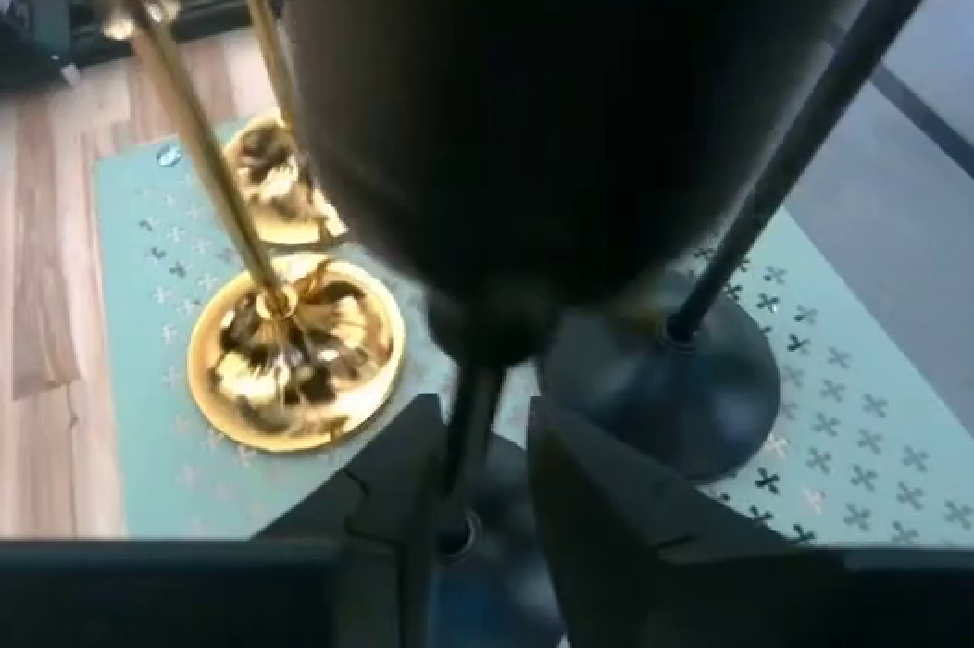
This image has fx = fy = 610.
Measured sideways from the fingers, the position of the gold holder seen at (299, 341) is 4.7cm to the left.
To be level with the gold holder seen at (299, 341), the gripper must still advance 6.2cm.
